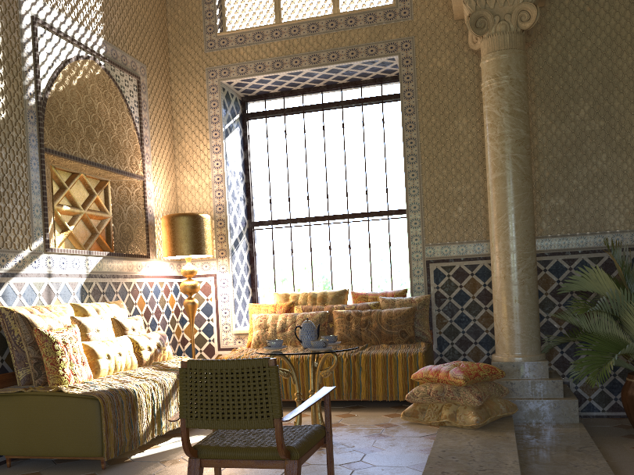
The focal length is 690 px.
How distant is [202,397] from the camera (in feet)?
13.3

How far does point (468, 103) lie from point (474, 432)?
4966mm

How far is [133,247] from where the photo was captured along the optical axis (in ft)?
32.5

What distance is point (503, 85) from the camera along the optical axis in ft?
30.1

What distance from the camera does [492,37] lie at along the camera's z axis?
9.27 meters

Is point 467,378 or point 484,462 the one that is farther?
point 467,378

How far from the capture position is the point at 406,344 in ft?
30.6

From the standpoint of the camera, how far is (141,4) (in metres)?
10.6

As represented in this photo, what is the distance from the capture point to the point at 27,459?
6.86 m

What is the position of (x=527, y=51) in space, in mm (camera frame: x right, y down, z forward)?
(2923, -2579, 10027)

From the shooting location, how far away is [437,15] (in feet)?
34.0

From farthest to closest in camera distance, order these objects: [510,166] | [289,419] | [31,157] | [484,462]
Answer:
[510,166]
[31,157]
[484,462]
[289,419]

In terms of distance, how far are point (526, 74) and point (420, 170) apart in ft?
6.32

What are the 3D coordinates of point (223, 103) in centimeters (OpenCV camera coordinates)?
(-150, -212, 1120)

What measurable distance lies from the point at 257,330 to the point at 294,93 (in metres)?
4.21

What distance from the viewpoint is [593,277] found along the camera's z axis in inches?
337

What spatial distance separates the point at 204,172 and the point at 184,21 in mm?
2442

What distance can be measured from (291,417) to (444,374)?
162 inches

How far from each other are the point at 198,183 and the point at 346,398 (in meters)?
4.34

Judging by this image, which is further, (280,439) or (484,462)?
(484,462)

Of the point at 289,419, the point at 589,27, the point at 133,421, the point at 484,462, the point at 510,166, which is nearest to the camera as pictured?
the point at 289,419

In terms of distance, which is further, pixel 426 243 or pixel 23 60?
pixel 426 243

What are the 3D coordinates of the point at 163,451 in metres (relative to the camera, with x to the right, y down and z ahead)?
(-1.59, 2.22, 6.99)
